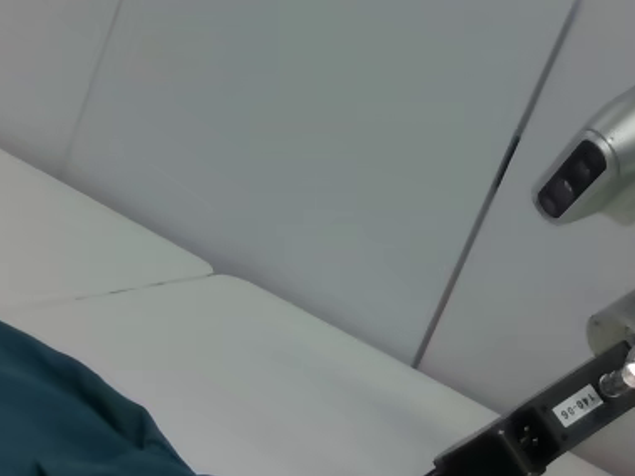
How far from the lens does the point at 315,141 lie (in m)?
0.880

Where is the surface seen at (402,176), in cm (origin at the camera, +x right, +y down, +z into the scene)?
(7.1, -5.1, 85.5)

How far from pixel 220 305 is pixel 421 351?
0.576ft

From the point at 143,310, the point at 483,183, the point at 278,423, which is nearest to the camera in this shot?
the point at 278,423

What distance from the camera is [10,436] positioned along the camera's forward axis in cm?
47.1

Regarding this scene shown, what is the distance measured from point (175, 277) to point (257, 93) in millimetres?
188

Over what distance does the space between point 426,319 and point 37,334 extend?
0.360m

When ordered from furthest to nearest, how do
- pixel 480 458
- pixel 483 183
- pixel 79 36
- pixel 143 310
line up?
1. pixel 79 36
2. pixel 483 183
3. pixel 143 310
4. pixel 480 458

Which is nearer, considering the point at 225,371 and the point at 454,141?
the point at 225,371

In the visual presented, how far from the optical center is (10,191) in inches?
33.80

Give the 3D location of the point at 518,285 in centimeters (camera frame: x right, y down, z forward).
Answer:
(15.8, 3.7, 82.8)

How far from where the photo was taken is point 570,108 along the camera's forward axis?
806mm

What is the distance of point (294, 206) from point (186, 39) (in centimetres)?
18.5

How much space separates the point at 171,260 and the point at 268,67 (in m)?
0.190

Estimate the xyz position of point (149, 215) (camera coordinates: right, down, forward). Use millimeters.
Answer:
(-156, -21, 940)

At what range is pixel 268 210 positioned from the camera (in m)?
0.899

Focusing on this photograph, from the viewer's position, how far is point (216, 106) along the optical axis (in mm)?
911

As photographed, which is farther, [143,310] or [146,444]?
[143,310]

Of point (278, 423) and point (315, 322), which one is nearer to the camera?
point (278, 423)

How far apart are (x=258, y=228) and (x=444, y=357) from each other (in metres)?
0.194

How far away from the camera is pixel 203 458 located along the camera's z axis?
1.777 feet

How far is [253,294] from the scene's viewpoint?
86.4cm

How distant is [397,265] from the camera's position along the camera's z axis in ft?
2.824
